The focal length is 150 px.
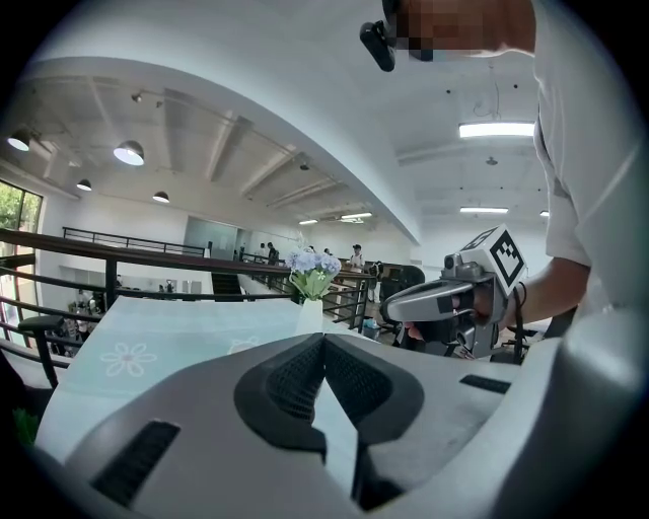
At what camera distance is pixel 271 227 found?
20.016 feet

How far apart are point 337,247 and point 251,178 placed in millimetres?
4069

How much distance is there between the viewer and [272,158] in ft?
11.723

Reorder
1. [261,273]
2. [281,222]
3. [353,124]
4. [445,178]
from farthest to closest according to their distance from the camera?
[281,222]
[445,178]
[353,124]
[261,273]

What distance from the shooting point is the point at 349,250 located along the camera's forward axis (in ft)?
19.607

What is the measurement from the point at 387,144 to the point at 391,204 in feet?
4.000

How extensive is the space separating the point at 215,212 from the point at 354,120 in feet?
17.585

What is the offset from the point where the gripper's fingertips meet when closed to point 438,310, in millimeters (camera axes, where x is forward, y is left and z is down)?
(29, -115, 2)

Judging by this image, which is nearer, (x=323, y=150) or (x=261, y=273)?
(x=261, y=273)

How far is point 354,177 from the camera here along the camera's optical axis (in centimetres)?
175.4

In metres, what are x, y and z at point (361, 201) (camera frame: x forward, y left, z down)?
(4.983, -1.264, -1.992)

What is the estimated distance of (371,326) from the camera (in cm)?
200.3

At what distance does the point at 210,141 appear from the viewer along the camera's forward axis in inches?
108.71

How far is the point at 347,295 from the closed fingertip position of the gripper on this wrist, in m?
2.602

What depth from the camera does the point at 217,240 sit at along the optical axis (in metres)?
5.177

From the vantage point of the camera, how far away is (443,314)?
137 mm

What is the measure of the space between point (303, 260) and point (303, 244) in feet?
0.236

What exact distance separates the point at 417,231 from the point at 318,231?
12.961 ft

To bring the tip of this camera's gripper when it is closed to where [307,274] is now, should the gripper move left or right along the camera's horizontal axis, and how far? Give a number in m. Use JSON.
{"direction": "left", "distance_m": 0.050}

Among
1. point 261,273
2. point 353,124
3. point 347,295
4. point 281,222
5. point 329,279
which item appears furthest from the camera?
point 281,222

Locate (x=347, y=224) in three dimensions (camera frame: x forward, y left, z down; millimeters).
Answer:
(6086, -922, -1412)

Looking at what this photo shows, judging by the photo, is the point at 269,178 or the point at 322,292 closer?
the point at 322,292

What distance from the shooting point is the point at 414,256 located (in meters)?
4.827

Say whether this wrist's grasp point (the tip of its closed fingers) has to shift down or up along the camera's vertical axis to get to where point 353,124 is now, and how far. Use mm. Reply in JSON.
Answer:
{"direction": "up", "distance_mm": 1901}

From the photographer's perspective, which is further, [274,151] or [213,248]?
[213,248]

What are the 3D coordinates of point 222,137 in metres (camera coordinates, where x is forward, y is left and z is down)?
(2.577, 2.344, -2.812)

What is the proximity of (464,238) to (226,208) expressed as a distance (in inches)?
327.79
